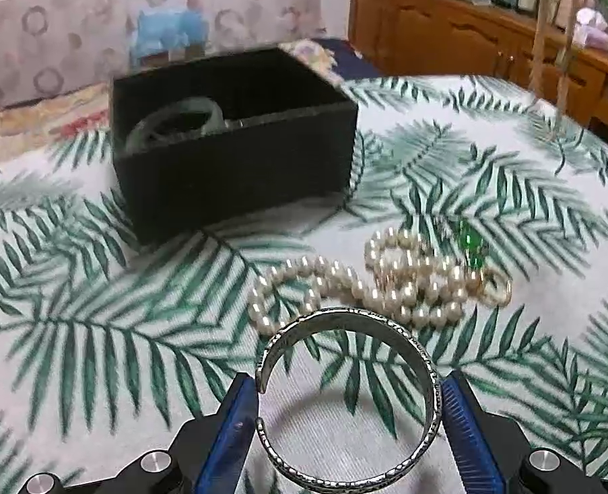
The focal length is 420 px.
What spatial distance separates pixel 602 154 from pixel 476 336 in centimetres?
28.1

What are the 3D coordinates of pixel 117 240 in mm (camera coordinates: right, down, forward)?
(-104, -5, 216)

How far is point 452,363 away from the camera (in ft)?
0.531

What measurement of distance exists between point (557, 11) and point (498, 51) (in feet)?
1.112

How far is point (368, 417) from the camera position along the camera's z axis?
14.5 cm

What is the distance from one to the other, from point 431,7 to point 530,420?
5.851 feet

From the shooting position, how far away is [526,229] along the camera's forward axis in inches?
8.96

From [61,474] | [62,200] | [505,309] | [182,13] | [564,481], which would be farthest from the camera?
[182,13]

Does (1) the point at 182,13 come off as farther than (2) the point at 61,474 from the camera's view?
Yes

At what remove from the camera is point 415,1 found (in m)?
1.561

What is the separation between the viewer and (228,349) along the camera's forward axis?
0.549 feet

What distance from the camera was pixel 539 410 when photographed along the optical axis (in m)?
0.143

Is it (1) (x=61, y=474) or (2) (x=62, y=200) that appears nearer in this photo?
(1) (x=61, y=474)

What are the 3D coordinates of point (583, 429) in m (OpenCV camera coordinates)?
(0.117, 0.077, 0.134)

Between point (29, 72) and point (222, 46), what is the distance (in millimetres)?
981

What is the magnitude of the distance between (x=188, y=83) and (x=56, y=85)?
1892 millimetres

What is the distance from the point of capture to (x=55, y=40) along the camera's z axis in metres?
1.508

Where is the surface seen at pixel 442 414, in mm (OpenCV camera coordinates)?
(41, 50, 111)

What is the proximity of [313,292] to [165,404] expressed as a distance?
82mm

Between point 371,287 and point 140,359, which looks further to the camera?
point 371,287

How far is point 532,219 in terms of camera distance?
0.235 m

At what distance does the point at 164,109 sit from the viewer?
28.3 cm

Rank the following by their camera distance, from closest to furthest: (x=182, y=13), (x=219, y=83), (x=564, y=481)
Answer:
1. (x=564, y=481)
2. (x=219, y=83)
3. (x=182, y=13)
